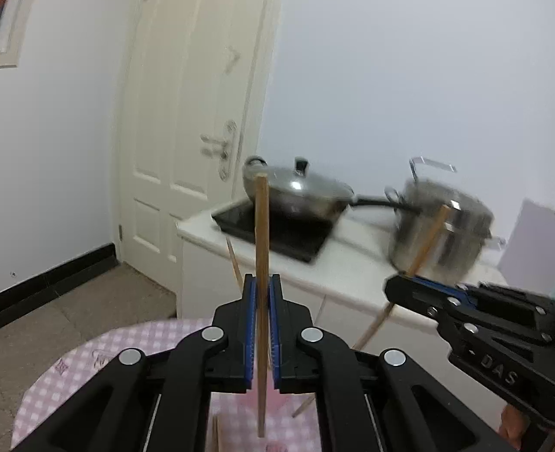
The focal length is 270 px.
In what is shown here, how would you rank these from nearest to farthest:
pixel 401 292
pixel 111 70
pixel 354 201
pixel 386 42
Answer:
1. pixel 401 292
2. pixel 354 201
3. pixel 386 42
4. pixel 111 70

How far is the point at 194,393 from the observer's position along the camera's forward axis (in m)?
0.06

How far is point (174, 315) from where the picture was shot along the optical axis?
1343mm

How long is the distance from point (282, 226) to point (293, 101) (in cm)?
51.5

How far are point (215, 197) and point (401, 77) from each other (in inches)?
35.71

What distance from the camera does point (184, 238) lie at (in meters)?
0.64

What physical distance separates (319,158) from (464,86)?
2.026 feet

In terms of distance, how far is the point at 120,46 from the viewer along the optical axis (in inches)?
43.57

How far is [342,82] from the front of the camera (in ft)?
2.71

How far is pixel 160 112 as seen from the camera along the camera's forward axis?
45.59 inches

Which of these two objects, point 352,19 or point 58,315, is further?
point 58,315

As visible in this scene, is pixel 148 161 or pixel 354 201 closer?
pixel 354 201

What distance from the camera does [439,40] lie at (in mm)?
635

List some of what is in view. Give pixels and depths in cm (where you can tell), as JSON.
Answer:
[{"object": "white door", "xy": [191, 122], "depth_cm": 110.8}, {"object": "wooden chopstick", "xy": [261, 226]}, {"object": "pink checked table", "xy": [77, 380], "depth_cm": 26.2}]

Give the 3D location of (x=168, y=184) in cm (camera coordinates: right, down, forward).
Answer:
(-54.6, -20.8, 126.2)

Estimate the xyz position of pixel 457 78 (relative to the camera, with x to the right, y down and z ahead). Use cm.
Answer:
(62.7, -49.4, 66.0)

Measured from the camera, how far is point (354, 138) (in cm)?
87.2

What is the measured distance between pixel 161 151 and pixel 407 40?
3.961 feet
